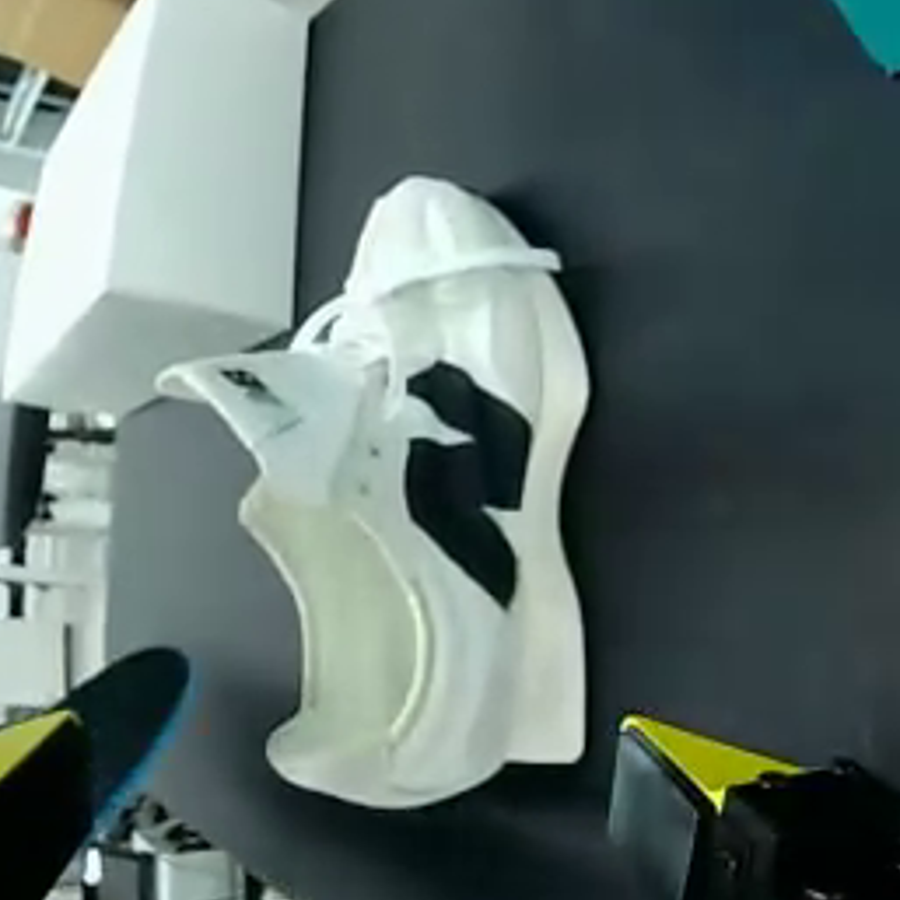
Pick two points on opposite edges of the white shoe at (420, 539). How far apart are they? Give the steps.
Real size: about 21.1 cm
Edge pixels: (347, 289), (490, 776)
Size in pixels = sqrt((490 - 347)^2 + (776 - 289)^2) = 508 px
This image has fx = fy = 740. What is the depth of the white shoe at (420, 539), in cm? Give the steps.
Depth = focal length * real size / size in pixels = 740 * 21.1 / 508 = 30.7 cm
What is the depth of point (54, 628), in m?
3.633
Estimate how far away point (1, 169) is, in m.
4.326
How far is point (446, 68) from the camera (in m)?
0.411
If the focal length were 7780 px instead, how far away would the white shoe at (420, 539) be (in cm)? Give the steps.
Depth = focal length * real size / size in pixels = 7780 * 21.1 / 508 = 323.1 cm
